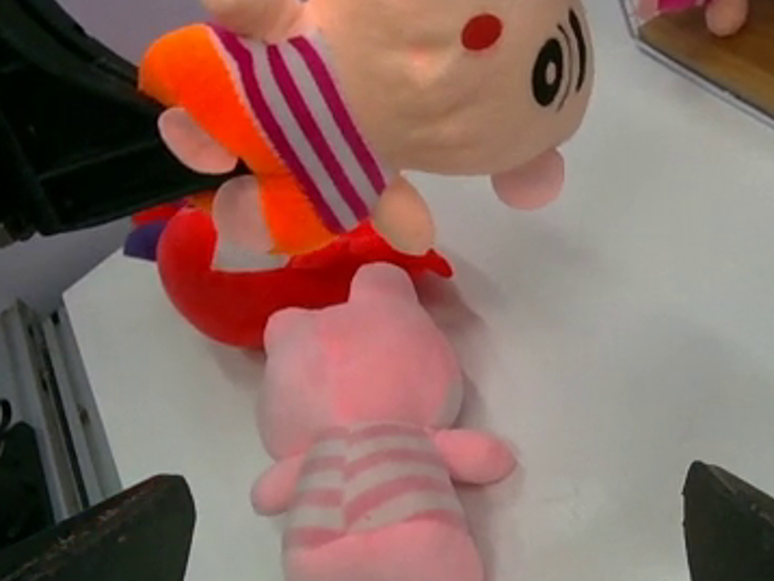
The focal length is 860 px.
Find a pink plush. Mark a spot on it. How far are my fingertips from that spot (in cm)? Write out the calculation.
Where the fingertips would meet: pixel (434, 488), depth: about 14.9 cm
Pink plush: pixel (362, 394), depth: about 42.6 cm
Ahead = object depth - fingertip depth = 42.6 - 14.9 = 27.7 cm
Right of the fingertips: about -4.6 cm
Down from the fingertips: about -1.1 cm
Distance = sqrt(ahead^2 + right^2 + down^2) = sqrt(27.7^2 + (-4.6)^2 + (-1.1)^2) = 28.1 cm
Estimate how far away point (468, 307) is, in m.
0.53
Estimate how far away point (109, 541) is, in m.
0.12
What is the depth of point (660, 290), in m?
0.47
